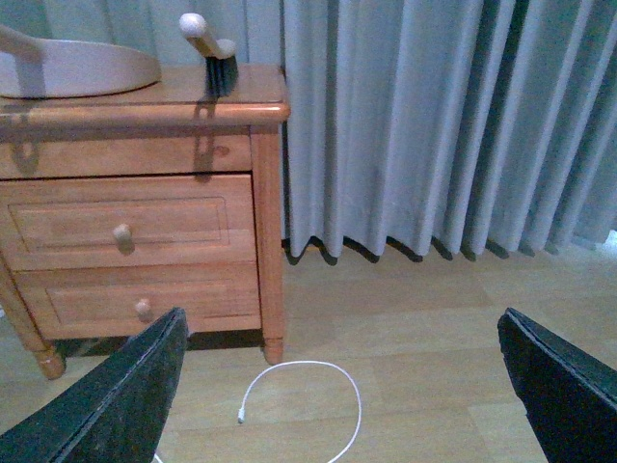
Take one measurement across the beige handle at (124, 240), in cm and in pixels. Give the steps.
Actual size ≈ 4.3 cm
Opposite edges: (119, 225), (128, 253)
Apparent size = √((128 - 119)² + (253 - 225)²) = 29 px
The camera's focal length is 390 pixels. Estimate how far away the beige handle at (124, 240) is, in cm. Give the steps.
Distance from the camera = focal length × actual size / apparent size = 390 × 4.3 / 29 = 57.8 cm
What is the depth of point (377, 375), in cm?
77.5
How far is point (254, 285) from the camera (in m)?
0.63
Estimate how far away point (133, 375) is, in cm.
7.5
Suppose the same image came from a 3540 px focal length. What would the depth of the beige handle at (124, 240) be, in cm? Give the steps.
Distance from the camera = focal length × actual size / apparent size = 3540 × 4.3 / 29 = 524.9 cm
